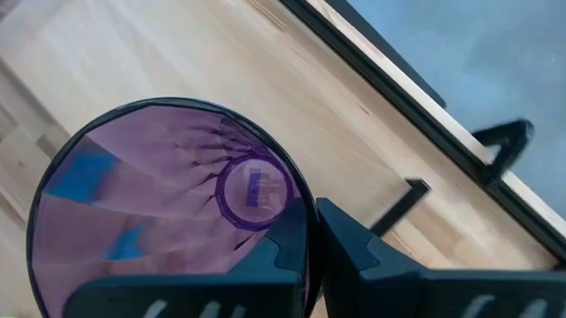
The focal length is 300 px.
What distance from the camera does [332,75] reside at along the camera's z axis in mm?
427

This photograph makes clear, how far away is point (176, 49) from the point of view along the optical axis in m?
0.291

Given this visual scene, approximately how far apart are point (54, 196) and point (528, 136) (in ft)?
1.458

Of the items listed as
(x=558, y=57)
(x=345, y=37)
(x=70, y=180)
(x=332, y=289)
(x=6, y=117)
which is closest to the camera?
(x=332, y=289)

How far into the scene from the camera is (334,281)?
7.5cm

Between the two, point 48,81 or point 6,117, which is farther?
point 6,117

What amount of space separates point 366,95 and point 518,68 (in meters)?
1.058

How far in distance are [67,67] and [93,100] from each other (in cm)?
4.5

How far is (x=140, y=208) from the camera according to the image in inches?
4.90

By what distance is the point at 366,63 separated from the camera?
16.28 inches

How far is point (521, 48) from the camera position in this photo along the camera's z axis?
1.120m

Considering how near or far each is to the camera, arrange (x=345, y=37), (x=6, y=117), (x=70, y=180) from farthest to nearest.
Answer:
(x=6, y=117) > (x=345, y=37) > (x=70, y=180)

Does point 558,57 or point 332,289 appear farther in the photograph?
point 558,57

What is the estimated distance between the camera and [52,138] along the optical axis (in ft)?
1.478

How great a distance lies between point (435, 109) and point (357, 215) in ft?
0.736

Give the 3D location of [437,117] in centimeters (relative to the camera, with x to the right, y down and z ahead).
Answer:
(20.4, -5.5, 39.7)

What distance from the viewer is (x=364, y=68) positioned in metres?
0.412

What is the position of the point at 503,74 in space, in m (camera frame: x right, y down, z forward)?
(0.822, -0.315, 1.114)

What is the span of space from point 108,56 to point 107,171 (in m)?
0.230

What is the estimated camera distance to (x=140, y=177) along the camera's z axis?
0.124m

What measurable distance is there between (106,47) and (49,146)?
249 millimetres

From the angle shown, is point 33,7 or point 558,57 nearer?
point 33,7

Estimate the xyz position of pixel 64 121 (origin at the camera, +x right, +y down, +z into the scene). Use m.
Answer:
(-0.214, -0.036, 0.294)
